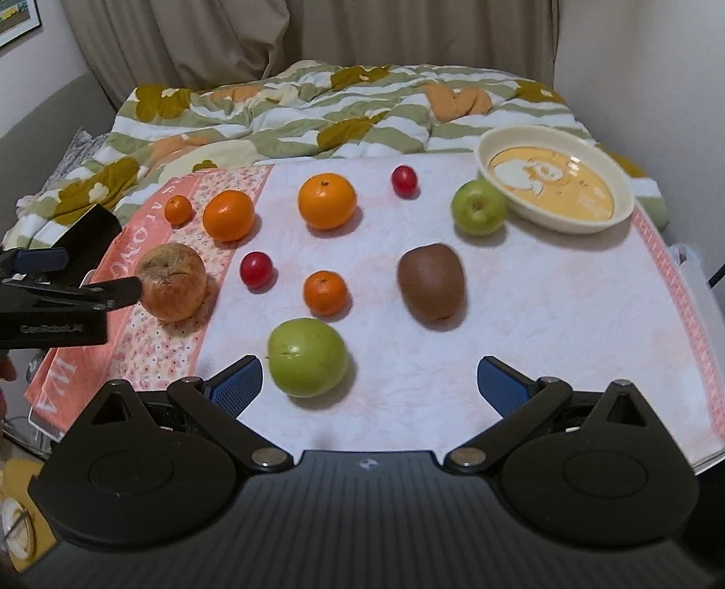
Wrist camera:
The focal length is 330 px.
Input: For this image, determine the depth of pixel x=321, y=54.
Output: Around 124.3cm
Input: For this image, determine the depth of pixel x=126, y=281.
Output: Around 17.5cm
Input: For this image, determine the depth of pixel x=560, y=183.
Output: Around 34.9cm
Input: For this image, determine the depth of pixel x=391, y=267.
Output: Around 30.1cm
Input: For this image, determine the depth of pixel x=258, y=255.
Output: Around 29.3cm
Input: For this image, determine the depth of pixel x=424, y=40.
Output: Around 117.3cm
